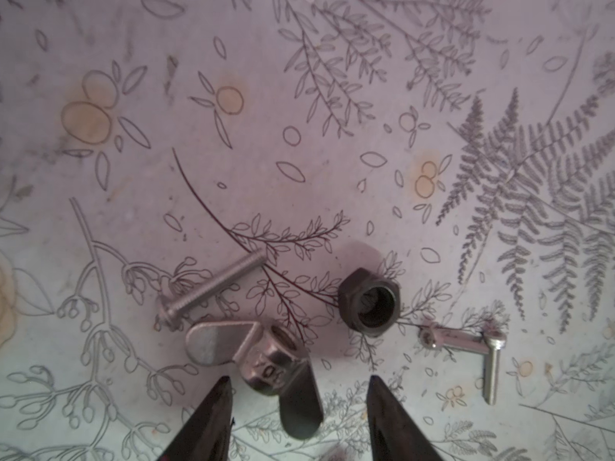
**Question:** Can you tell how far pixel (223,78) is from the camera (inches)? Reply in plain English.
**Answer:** 3.4 inches.

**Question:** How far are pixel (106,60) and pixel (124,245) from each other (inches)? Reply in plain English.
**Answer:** That's roughly 2.1 inches.

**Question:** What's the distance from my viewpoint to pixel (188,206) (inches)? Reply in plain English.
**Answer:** It's roughly 3.4 inches from the lens.

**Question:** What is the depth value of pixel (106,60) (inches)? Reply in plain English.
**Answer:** Somewhere near 3.1 inches.

